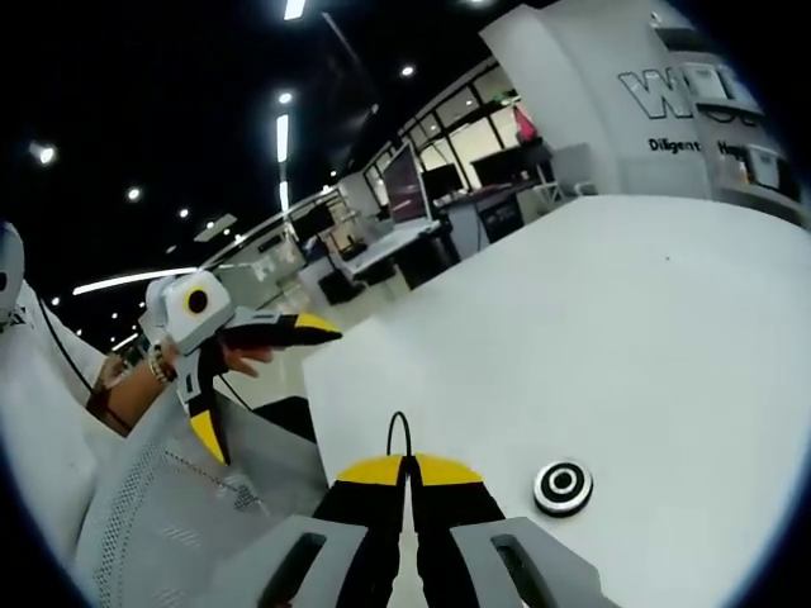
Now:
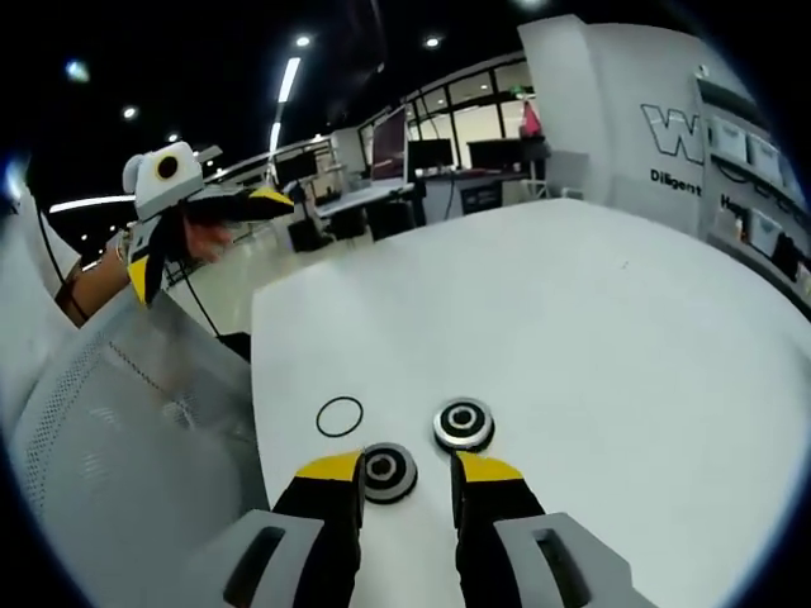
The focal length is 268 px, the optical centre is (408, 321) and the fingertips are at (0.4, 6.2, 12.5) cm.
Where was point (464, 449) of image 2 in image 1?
[567, 510]
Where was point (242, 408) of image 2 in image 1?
[319, 489]
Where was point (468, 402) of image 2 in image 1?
[566, 462]
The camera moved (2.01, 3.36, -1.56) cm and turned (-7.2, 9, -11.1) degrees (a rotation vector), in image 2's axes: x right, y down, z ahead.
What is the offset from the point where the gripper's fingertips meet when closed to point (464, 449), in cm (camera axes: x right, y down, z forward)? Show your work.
Match in image 1: (567, 510)
Lens distortion: too large to triangulate
Estimated depth ≈ 16.4 cm
Right of the camera ≈ 3.8 cm
Down from the camera ≈ 8.6 cm
From the fingertips = (right, down, depth) - fingertips = (3.8, 8.6, 16.4) - (0.4, 6.2, 12.5) = (3.4, 2.4, 3.9) cm
Between the fingers? no
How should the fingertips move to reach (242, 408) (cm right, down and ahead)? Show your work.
Match in image 1: (319, 489)
Lens distortion: too large to triangulate
Estimated depth ≈ 26.6 cm
Right of the camera ≈ -20.0 cm
Down from the camera ≈ 10.4 cm
From the fingertips = (right, down, depth) - fingertips = (-20.0, 10.4, 26.6) - (0.4, 6.2, 12.5) = (-20.4, 4.2, 14.1) cm
Between the fingers? no
